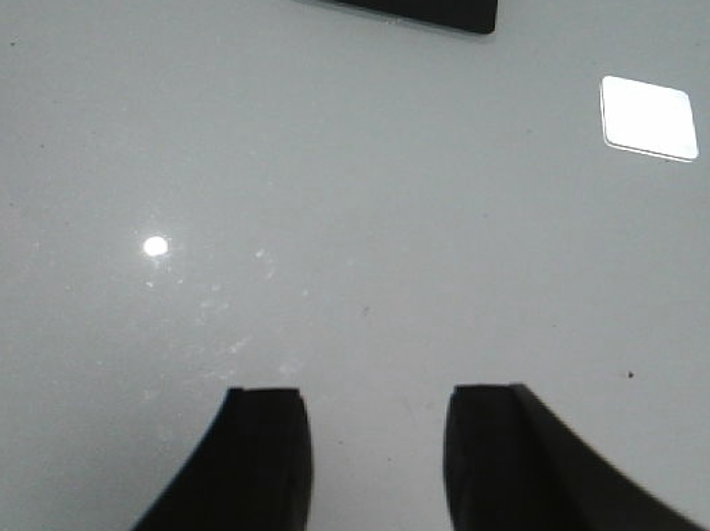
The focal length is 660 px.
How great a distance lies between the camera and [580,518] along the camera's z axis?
0.247 ft

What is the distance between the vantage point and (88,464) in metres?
0.308

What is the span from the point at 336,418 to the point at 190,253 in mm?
123

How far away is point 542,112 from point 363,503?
29.7 cm

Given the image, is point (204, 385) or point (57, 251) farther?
point (57, 251)

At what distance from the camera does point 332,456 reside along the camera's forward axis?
0.323m

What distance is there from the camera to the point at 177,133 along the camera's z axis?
41.5cm

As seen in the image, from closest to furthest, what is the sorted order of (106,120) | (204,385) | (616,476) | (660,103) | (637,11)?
(616,476) < (204,385) < (106,120) < (660,103) < (637,11)

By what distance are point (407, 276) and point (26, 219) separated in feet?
0.699

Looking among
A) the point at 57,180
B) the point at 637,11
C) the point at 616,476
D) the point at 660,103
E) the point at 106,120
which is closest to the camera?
the point at 616,476

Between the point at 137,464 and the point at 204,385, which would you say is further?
the point at 204,385

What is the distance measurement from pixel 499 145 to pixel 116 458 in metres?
0.299

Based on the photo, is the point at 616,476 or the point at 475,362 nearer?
the point at 616,476

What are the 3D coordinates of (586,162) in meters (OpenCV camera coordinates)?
(0.156, -0.069, 0.448)

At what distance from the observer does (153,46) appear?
45.1 cm

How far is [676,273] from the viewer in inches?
16.07

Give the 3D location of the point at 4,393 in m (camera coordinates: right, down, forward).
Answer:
(-0.165, 0.060, 0.319)

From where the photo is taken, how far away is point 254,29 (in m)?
0.474

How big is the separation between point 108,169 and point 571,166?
0.293 meters

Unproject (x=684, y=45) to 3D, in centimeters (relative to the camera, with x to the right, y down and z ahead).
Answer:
(26.3, -17.5, 53.0)

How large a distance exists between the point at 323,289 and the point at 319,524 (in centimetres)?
12.2

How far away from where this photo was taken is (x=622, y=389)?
1.187 ft

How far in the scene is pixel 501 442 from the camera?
0.318 ft
